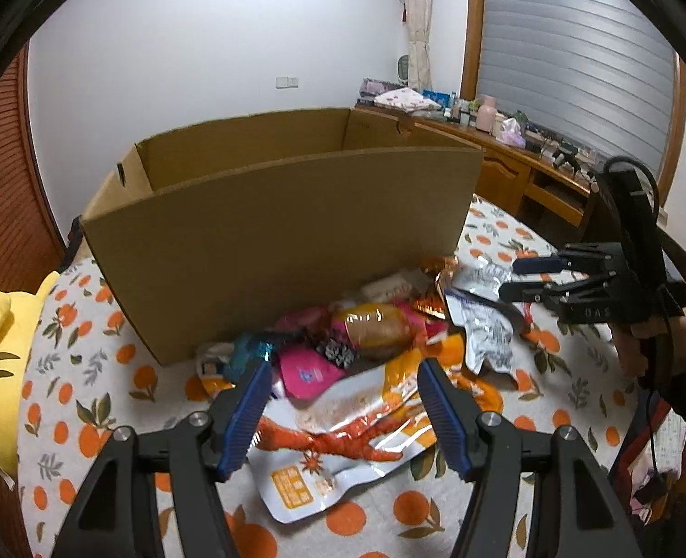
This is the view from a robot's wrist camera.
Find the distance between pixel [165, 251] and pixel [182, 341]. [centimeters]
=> Straight line: 7.3 cm.
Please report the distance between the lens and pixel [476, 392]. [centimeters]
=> That's 15.6 cm.
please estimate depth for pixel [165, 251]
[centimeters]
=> Somewhere near 12.4 cm.
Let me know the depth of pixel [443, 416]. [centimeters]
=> 8.2 cm from the camera.
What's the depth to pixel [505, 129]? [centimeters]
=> It's 116.6 cm away.
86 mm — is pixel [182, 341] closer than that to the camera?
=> no
